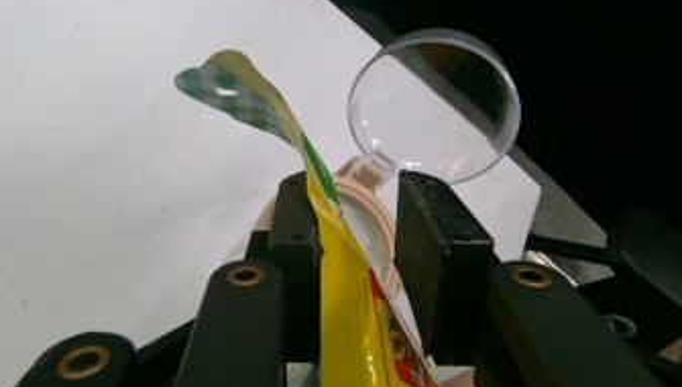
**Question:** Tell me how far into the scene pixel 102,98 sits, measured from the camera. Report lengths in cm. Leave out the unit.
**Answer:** 29.2

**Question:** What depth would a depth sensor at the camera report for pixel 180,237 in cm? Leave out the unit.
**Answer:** 27.8

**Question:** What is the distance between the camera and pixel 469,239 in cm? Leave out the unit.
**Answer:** 7.9

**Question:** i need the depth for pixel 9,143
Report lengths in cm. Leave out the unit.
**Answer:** 25.1

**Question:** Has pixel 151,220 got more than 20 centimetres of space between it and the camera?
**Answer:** Yes

